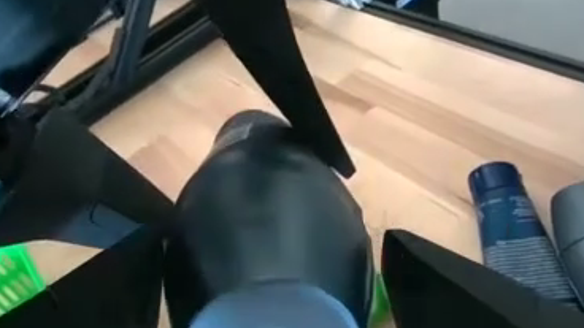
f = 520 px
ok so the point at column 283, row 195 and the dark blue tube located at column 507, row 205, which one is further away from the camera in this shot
the dark blue tube located at column 507, row 205
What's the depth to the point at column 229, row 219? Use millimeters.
about 104 mm
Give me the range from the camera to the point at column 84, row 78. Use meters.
about 0.575 m
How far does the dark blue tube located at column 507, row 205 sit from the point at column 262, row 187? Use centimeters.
about 23.8 cm
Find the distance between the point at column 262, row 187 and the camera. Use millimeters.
about 111 mm
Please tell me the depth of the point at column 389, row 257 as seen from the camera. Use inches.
about 4.2 in
